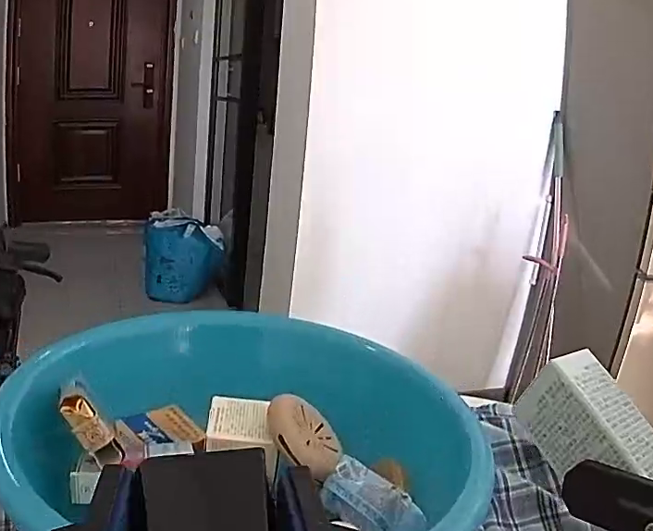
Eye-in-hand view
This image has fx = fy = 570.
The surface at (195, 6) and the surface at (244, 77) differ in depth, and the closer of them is the surface at (244, 77).
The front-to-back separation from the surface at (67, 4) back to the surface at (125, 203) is 0.59 meters.
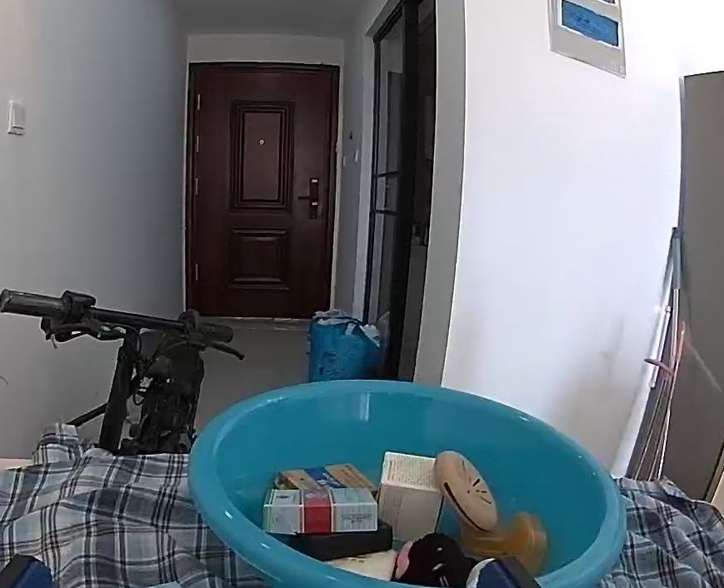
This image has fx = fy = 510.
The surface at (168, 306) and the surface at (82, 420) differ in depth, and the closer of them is the surface at (82, 420).
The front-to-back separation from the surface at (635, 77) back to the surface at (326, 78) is 2.42 meters.
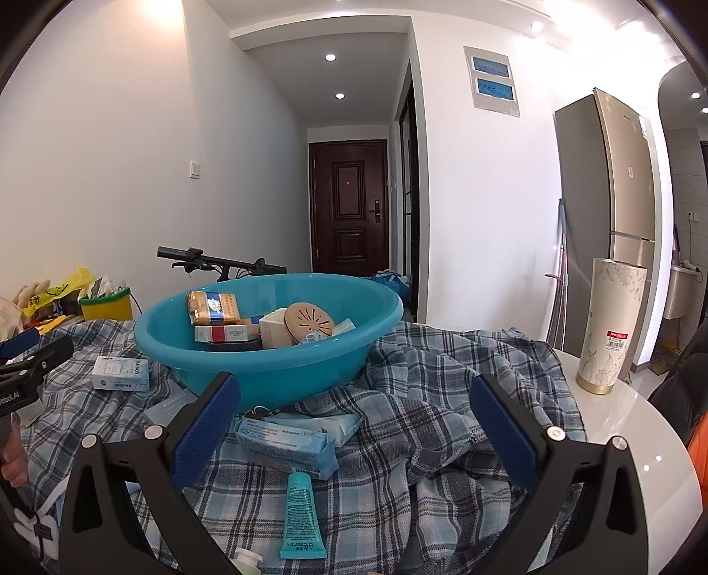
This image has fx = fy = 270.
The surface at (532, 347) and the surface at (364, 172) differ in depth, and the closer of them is the surface at (532, 347).
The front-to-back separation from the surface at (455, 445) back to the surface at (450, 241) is 1.29 meters.
